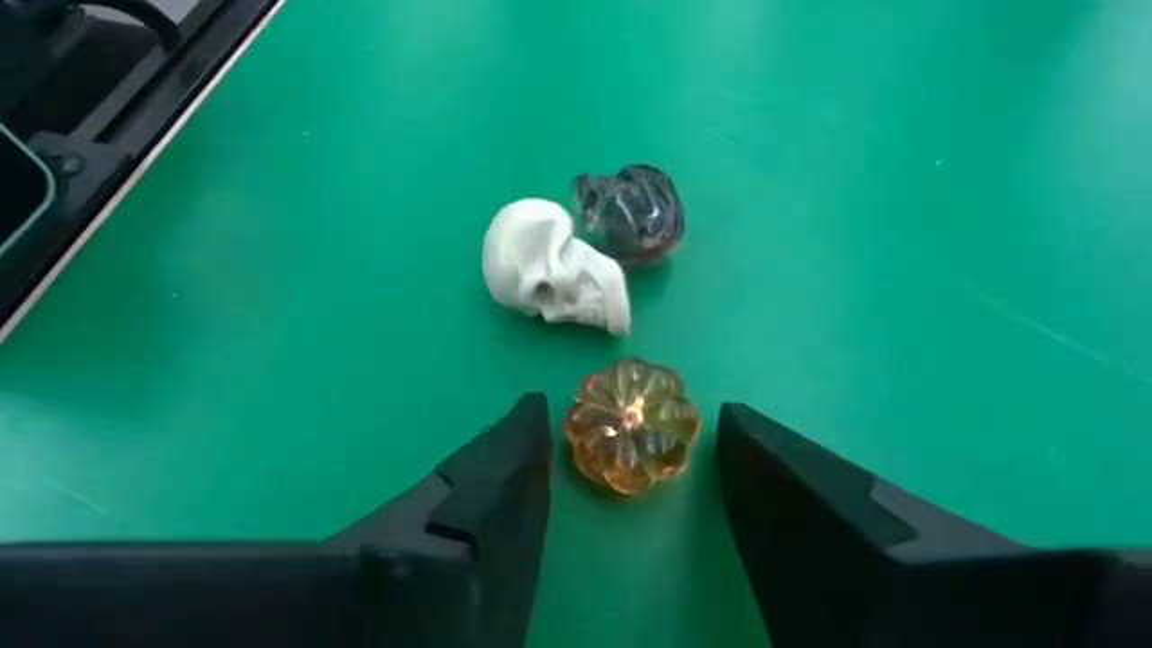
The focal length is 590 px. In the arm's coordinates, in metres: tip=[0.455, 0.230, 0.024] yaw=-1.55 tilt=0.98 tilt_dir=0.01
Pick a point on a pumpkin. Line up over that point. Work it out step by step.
Pumpkin: at (632, 427)
Where the gripper would land: (639, 426)
Error right in the image: about -0.002 m
Error up in the image: about -0.003 m
Image right, in the arm's axes = (cos(yaw), sin(yaw)) = (cos(-1.55), sin(-1.55)) = (0.021, -1.000)
Image up, in the arm's axes = (-sin(yaw), cos(yaw)) = (1.000, 0.021)
Move = error right * image right + error up * image up = -0.002 * (0.021, -1.000) + (-0.003) * (1.000, 0.021) = (-0.003, 0.002) m
Target = tip + move = (0.455, 0.230) + (-0.003, 0.002) = (0.452, 0.232) m
Distance to move = sqrt((-0.003)^2 + 0.002^2) = 0.004 m
Lined up before the move (within 0.02 m)? 0.004 < 0.02, so yes
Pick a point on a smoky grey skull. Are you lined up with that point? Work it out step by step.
Smoky grey skull: at (629, 206)
Where the gripper would land: (639, 426)
Error right in the image: about -0.002 m
Error up in the image: about 0.038 m
Image right, in the arm's axes = (cos(yaw), sin(yaw)) = (cos(-1.55), sin(-1.55)) = (0.021, -1.000)
Image up, in the arm's axes = (-sin(yaw), cos(yaw)) = (1.000, 0.021)
Move = error right * image right + error up * image up = -0.002 * (0.021, -1.000) + 0.038 * (1.000, 0.021) = (0.038, 0.003) m
Target = tip + move = (0.455, 0.230) + (0.038, 0.003) = (0.493, 0.233) m
Distance to move = sqrt(0.038^2 + 0.003^2) = 0.038 m
Lined up (within 0.02 m)? 0.038 >= 0.02, so no
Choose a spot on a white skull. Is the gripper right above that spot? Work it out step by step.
White skull: at (548, 267)
Where the gripper would land: (639, 426)
Error right in the image: about -0.017 m
Error up in the image: about 0.025 m
Image right, in the arm's axes = (cos(yaw), sin(yaw)) = (cos(-1.55), sin(-1.55)) = (0.021, -1.000)
Image up, in the arm's axes = (-sin(yaw), cos(yaw)) = (1.000, 0.021)
Move = error right * image right + error up * image up = -0.017 * (0.021, -1.000) + 0.025 * (1.000, 0.021) = (0.025, 0.018) m
Target = tip + move = (0.455, 0.230) + (0.025, 0.018) = (0.480, 0.248) m
Distance to move = sqrt(0.025^2 + 0.018^2) = 0.031 m
Lined up (within 0.02 m)? 0.031 >= 0.02, so no
